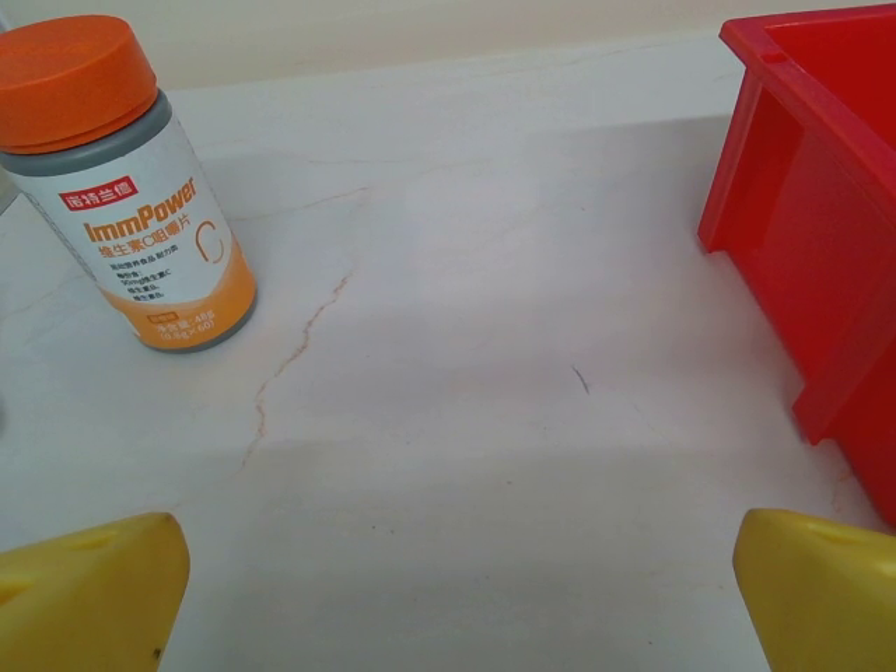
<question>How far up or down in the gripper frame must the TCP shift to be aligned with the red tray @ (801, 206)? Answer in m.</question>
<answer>Up by 0.034 m</answer>
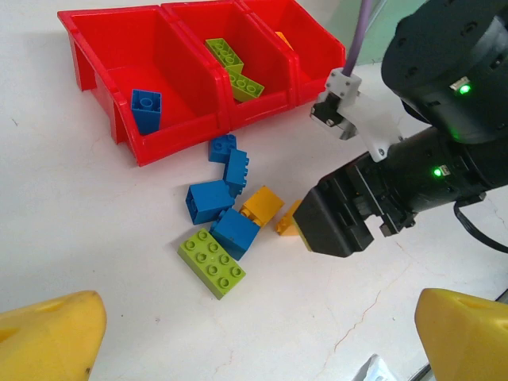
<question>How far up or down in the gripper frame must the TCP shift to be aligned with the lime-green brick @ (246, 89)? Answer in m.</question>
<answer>Up by 0.010 m</answer>
